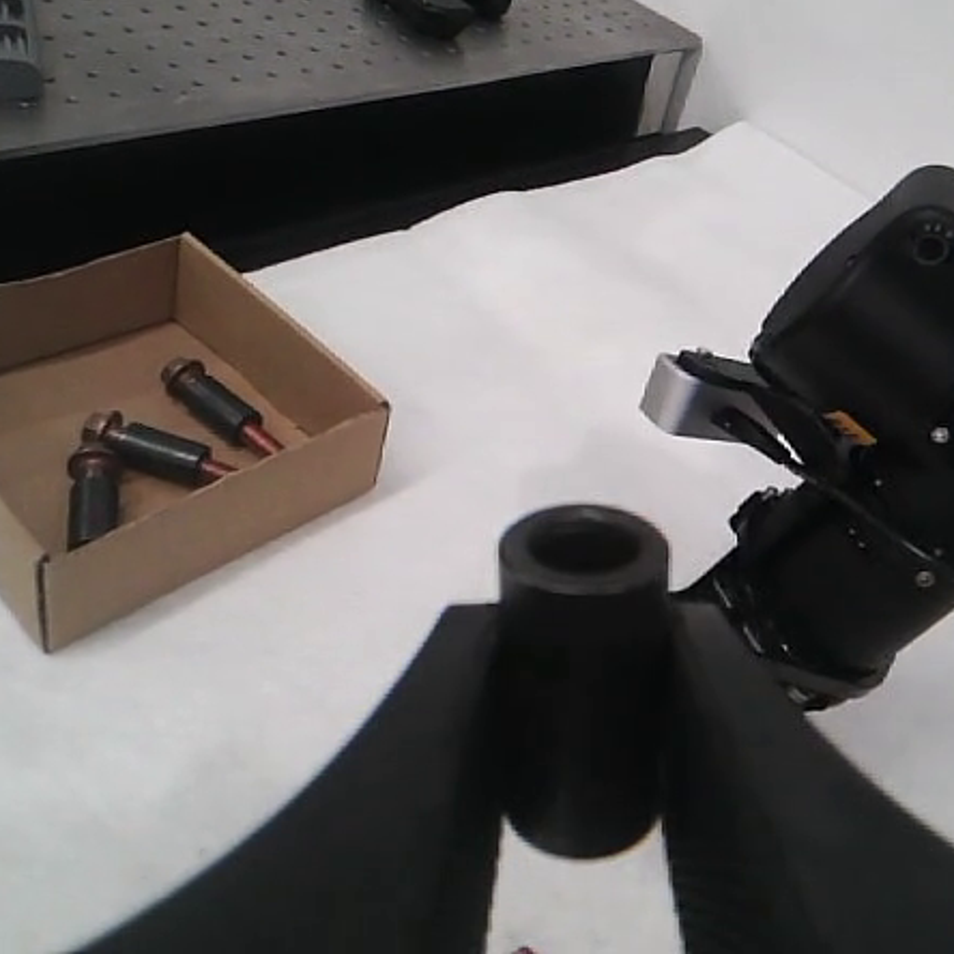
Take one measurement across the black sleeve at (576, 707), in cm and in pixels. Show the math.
Actual size ≈ 3.7 cm
Edge pixels: (563, 858), (595, 505)
Size in pixels = √((595 − 563)² + (858 − 505)²) = 354 px
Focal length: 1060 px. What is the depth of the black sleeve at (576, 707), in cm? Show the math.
Depth = focal length × actual size ÷ size in pixels = 1060 × 3.7 ÷ 354 = 11.1 cm
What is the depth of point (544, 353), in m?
0.590
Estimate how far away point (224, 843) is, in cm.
34.2
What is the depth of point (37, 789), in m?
0.341
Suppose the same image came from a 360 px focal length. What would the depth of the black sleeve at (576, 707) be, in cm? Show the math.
Depth = focal length × actual size ÷ size in pixels = 360 × 3.7 ÷ 354 = 3.8 cm
